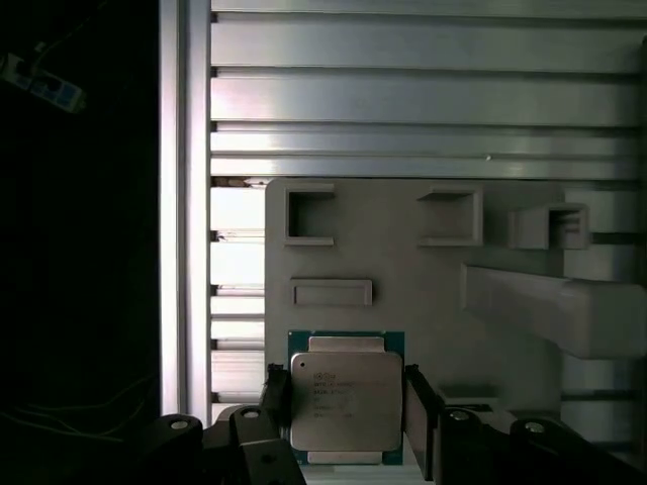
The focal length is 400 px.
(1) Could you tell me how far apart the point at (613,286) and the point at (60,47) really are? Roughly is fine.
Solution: Approximately 139 centimeters.
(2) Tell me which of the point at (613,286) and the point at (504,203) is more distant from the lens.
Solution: The point at (504,203).
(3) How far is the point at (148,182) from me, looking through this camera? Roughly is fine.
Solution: Approximately 111 centimeters.
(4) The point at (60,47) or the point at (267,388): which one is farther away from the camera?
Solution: The point at (60,47).
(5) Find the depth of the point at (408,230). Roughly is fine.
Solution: Approximately 29 centimeters.
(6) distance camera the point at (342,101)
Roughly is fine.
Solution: Approximately 29 centimeters.
